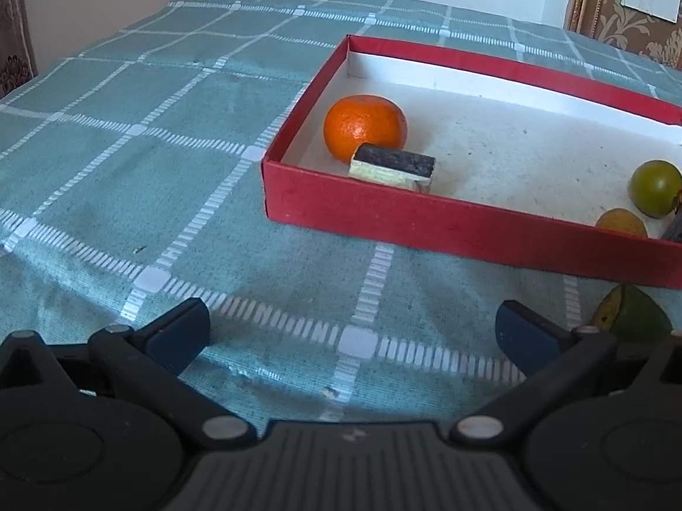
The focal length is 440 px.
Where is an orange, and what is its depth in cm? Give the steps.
Position in the image: (359, 119)
Edges: (323, 136), (403, 114)
Size in the image = √((403 − 323)² + (136 − 114)²) = 83 px
Physical size ≈ 4.3 cm
Depth = focal length × physical size ÷ size in the image = 440 × 4.3 ÷ 83 = 22.8 cm
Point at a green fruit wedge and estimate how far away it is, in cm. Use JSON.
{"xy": [628, 311], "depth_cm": 13.6}
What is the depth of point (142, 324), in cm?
14.9
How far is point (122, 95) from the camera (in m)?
0.301
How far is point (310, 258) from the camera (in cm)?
18.5
